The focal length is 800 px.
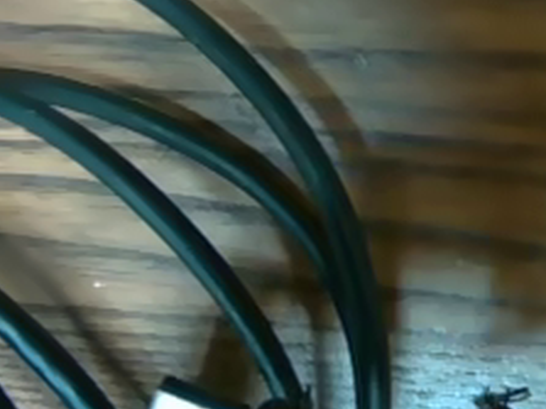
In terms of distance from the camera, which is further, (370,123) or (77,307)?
(77,307)

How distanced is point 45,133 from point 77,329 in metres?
0.030

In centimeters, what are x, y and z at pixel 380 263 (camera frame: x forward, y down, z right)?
(10.9, 0.8, 1.5)

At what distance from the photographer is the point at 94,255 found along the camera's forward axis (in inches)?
4.74

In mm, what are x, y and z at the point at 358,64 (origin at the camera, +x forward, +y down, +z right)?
(101, -18, 11)

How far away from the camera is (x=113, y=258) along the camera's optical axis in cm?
12.0

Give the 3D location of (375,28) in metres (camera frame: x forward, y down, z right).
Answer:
(0.099, -0.022, 0.013)

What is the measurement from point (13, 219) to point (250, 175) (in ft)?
0.121

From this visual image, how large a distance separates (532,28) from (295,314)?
0.052 meters

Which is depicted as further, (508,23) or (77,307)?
(77,307)

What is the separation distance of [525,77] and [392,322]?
0.039 metres

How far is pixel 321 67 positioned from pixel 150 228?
34mm

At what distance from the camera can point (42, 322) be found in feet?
0.414

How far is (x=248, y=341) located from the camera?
11.4 cm

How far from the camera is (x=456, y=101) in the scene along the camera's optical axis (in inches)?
3.92

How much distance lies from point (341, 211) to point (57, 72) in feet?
0.141

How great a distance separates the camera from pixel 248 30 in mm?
104

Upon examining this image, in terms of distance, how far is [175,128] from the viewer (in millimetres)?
109

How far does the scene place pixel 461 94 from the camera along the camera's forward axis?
0.099m

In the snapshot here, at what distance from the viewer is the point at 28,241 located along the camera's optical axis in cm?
12.3
